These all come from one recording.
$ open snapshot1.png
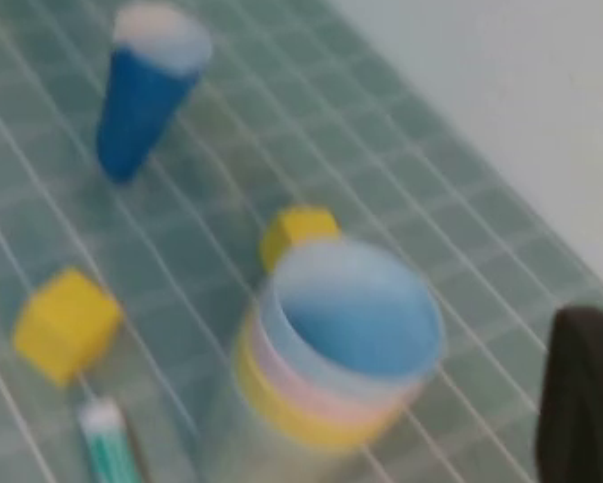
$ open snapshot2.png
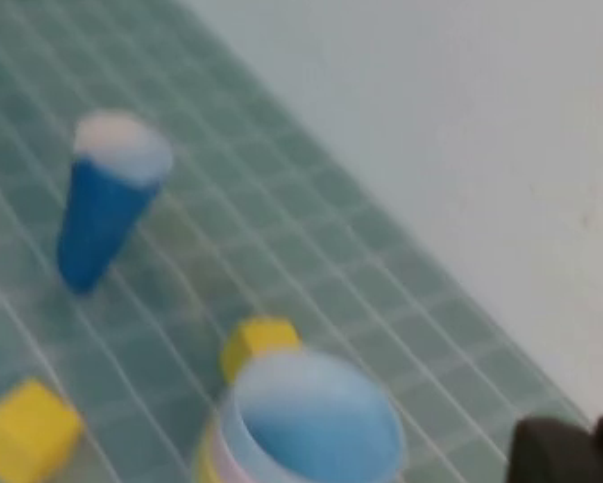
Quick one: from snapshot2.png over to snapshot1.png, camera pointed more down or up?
down
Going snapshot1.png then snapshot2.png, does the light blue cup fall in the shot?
yes
